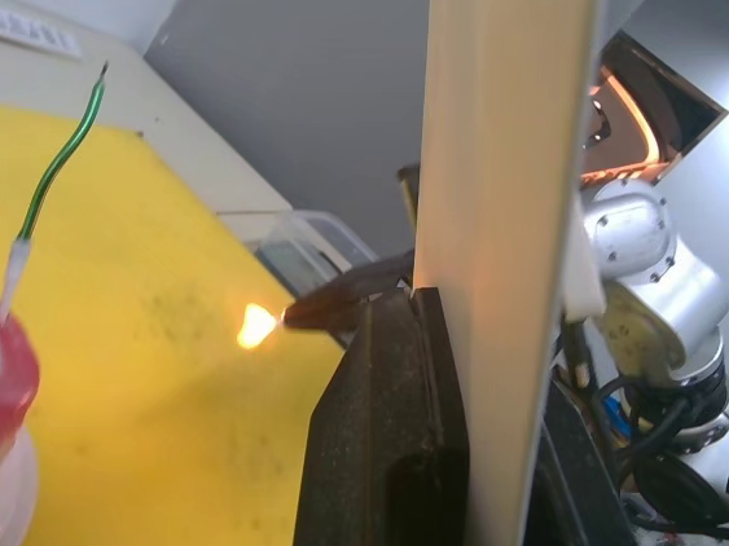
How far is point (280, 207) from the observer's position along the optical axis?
0.69 m

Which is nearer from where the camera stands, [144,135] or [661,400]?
[661,400]

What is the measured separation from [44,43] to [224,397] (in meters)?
0.50

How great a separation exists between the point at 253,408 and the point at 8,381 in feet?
0.58

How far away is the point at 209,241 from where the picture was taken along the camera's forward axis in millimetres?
457

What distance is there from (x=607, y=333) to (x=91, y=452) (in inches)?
11.43

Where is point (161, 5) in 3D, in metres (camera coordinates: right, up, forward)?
(-0.316, 0.416, 0.794)

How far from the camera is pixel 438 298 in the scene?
0.08 metres

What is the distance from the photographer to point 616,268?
0.889 feet

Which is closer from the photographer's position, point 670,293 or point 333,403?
point 333,403

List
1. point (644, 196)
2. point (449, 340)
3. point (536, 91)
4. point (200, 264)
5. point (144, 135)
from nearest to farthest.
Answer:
point (536, 91) → point (449, 340) → point (644, 196) → point (200, 264) → point (144, 135)

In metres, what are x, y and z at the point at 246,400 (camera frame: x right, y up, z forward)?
(-0.075, -0.081, 0.331)

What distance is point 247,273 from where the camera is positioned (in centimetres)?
45.6

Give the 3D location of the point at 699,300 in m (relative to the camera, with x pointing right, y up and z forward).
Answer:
(0.189, -0.016, 0.280)

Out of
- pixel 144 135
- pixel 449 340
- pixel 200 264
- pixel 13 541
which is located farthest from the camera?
pixel 144 135

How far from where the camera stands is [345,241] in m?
0.59

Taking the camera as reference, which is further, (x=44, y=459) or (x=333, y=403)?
(x=44, y=459)

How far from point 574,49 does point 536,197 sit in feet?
0.04

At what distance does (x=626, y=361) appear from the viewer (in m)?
0.32

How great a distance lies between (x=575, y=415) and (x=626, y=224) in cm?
23.2

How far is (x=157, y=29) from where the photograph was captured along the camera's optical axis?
0.82 metres

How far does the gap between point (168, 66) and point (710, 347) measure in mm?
841

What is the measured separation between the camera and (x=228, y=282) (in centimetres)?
42.3
